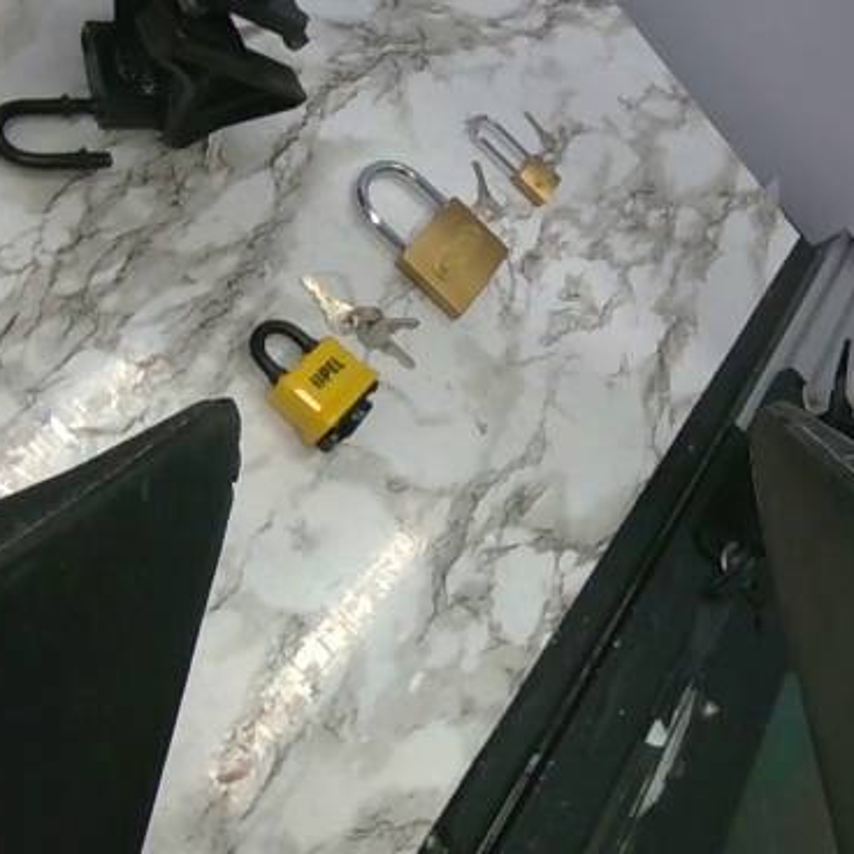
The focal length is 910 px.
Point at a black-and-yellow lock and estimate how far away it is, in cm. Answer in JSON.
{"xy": [321, 395], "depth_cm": 44.6}
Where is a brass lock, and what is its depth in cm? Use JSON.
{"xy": [456, 256], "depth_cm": 55.4}
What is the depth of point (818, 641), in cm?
11.6
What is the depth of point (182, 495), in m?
0.127
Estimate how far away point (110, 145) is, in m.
0.462
